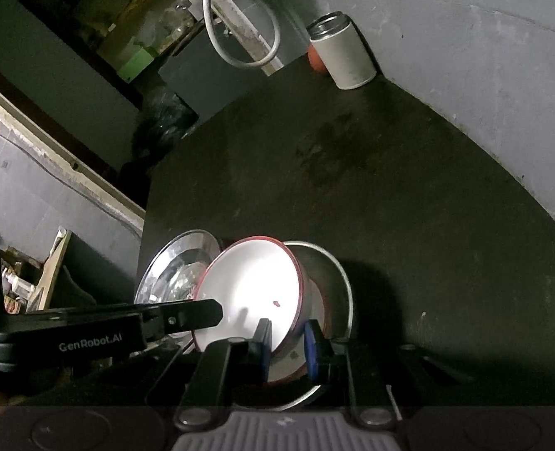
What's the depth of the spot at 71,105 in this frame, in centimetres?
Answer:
147.8 cm
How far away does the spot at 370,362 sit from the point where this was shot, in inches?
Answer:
3.0 in
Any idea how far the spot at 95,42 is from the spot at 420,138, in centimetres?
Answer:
216.0 cm
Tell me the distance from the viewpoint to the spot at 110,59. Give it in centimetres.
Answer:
163.6 cm
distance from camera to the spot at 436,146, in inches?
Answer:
10.5 in
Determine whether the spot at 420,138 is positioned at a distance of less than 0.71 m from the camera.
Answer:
yes
